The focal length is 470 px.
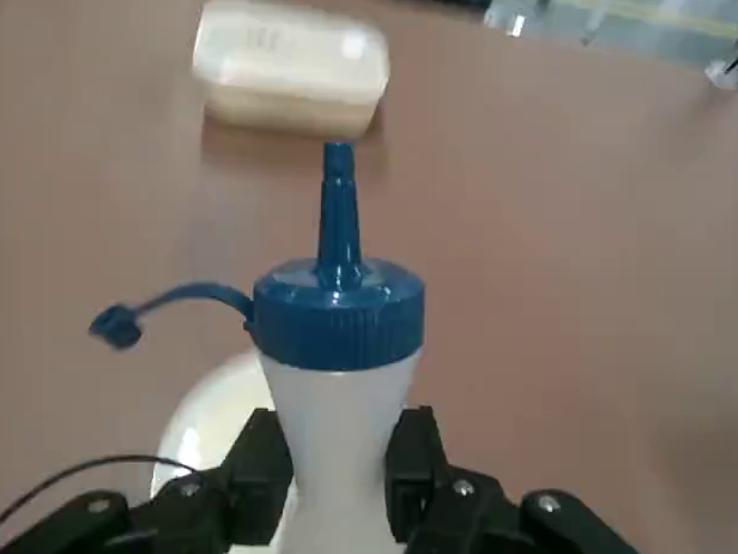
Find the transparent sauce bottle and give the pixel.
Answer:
(339, 397)

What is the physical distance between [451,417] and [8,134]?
47.5cm

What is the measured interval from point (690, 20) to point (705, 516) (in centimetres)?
346.5

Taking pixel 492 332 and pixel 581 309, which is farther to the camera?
pixel 581 309

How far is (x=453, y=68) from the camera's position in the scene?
2.131 feet

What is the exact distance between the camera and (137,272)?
38.7 centimetres

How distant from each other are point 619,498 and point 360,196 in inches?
14.17

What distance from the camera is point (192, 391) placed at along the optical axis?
1.135ft

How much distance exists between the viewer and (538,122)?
0.626 meters

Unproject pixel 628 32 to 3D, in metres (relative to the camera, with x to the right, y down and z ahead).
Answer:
(1.454, -1.368, 2.577)

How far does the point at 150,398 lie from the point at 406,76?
1.636 feet

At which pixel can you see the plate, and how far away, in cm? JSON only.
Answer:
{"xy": [206, 415], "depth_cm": 32.5}

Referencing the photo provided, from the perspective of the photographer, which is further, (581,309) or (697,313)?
(697,313)

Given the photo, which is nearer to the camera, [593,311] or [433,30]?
[593,311]

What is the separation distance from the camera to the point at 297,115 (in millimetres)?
497

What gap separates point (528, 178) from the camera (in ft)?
1.839

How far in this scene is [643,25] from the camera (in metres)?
2.665

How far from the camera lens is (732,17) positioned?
2.963 m

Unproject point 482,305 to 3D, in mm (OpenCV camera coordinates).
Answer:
(109, 27, 446)
